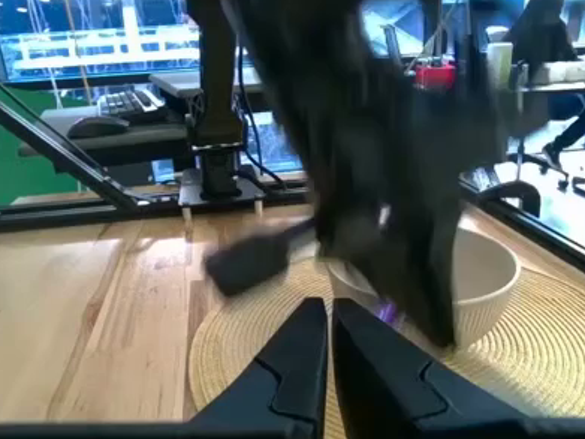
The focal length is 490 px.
> Where along the depth axis is pixel (186, 391), counting from the camera?
[A] 3.0 in
[B] 14.0 in
[C] 6.5 in
B
> pixel (38, 280) or pixel (180, 147) nearer to camera
[A] pixel (180, 147)
[B] pixel (38, 280)
B
> closer to camera: pixel (340, 357) or pixel (498, 379)?
[A] pixel (498, 379)
[B] pixel (340, 357)
B
> What distance separates pixel (141, 292) from the camera?
[A] 37.1 in
[B] 10.5 in
[C] 19.8 in
C
> Less than 10 in between the lens and pixel (204, 304)?
[A] Yes
[B] No
B
> How much is the distance from pixel (498, 379) to pixel (180, 147)?
[A] 138.2 in
[B] 32.4 in
[C] 66.9 in
B
> How much is the distance from pixel (340, 357) to pixel (186, 391)?
[A] 11.7 in
[B] 3.1 in
[C] 6.0 in
A
